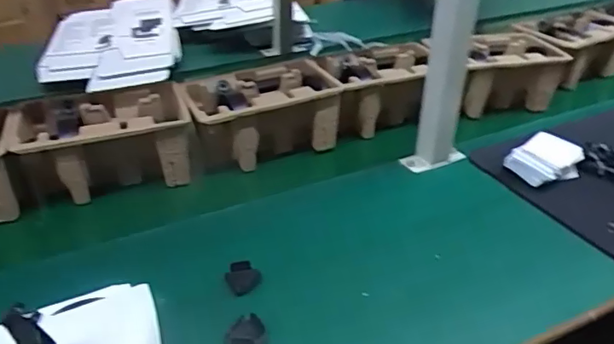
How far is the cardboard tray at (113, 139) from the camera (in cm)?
76.1
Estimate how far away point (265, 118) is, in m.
0.766
